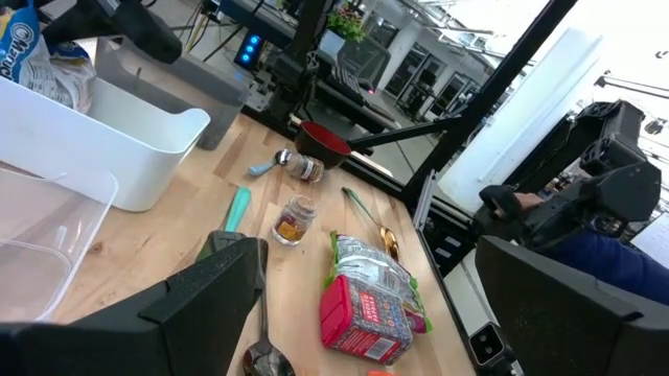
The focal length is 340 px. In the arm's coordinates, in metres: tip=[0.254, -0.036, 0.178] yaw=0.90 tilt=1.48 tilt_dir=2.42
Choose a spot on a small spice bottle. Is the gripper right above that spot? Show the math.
Small spice bottle: pixel (291, 225)
Where the gripper would land: below the image
Error right in the image ≈ 0.022 m
Error up in the image ≈ 0.270 m
Image right, in the arm's axes = (cos(yaw), sin(yaw)) = (cos(0.90), sin(0.90)) = (0.622, 0.783)
Image up, in the arm's axes = (-sin(yaw), cos(yaw)) = (-0.783, 0.622)
Move = error right · image right + error up · image up = 0.022 · (0.622, 0.783) + 0.270 · (-0.783, 0.622) = (-0.198, 0.185) m
New position = tip + move = (0.254, -0.036) + (-0.198, 0.185) = (0.056, 0.149) m
Length of the move = √((-0.198)² + 0.185²) = 0.271 m
Lined up (within 0.02 m)? 0.271 ≥ 0.02, so no
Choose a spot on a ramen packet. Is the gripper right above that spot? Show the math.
Ramen packet: pixel (361, 262)
Where the gripper would land: below the image
Error right in the image ≈ 0.114 m
Error up in the image ≈ 0.242 m
Image right, in the arm's axes = (cos(yaw), sin(yaw)) = (cos(0.90), sin(0.90)) = (0.622, 0.783)
Image up, in the arm's axes = (-sin(yaw), cos(yaw)) = (-0.783, 0.622)
Move = error right · image right + error up · image up = 0.114 · (0.622, 0.783) + 0.242 · (-0.783, 0.622) = (-0.119, 0.240) m
New position = tip + move = (0.254, -0.036) + (-0.119, 0.240) = (0.135, 0.204) m
Length of the move = √((-0.119)² + 0.240²) = 0.268 m
Lined up (within 0.02 m)? 0.268 ≥ 0.02, so no
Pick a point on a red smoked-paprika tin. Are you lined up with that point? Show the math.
Red smoked-paprika tin: pixel (366, 330)
Where the gripper would land: below the image
Error right in the image ≈ 0.115 m
Error up in the image ≈ 0.141 m
Image right, in the arm's axes = (cos(yaw), sin(yaw)) = (cos(0.90), sin(0.90)) = (0.622, 0.783)
Image up, in the arm's axes = (-sin(yaw), cos(yaw)) = (-0.783, 0.622)
Move = error right · image right + error up · image up = 0.115 · (0.622, 0.783) + 0.141 · (-0.783, 0.622) = (-0.039, 0.178) m
New position = tip + move = (0.254, -0.036) + (-0.039, 0.178) = (0.215, 0.142) m
Length of the move = √((-0.039)² + 0.178²) = 0.182 m
Lined up (within 0.02 m)? 0.182 ≥ 0.02, so no
